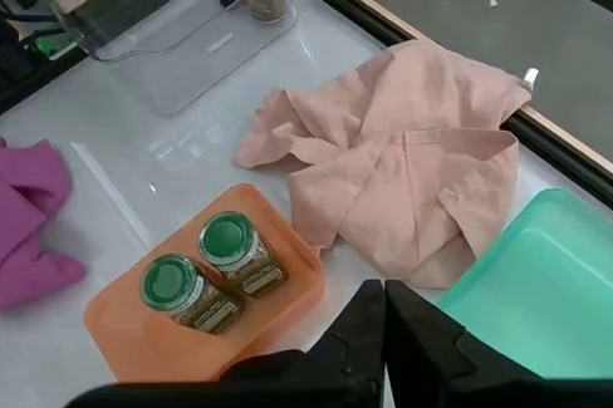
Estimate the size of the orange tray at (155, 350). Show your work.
Physical size ≈ 18.7 cm
Edge pixels: (116, 374), (294, 231)
Size in the image = √((294 - 116)² + (374 - 231)²) = 228 px
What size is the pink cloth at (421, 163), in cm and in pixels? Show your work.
Physical size ≈ 28.7 cm
Edge pixels: (266, 98), (510, 201)
Size in the image = √((510 - 266)² + (201 - 98)²) = 265 px
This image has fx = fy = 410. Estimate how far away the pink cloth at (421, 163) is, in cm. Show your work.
Distance from the camera = focal length · physical size / size in the image = 410 · 28.7 / 265 = 44.4 cm
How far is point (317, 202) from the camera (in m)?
0.39
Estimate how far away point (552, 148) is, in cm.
41.3
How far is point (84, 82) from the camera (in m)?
0.55
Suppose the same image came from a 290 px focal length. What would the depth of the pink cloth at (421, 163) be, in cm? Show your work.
Distance from the camera = focal length · physical size / size in the image = 290 · 28.7 / 265 = 31.4 cm
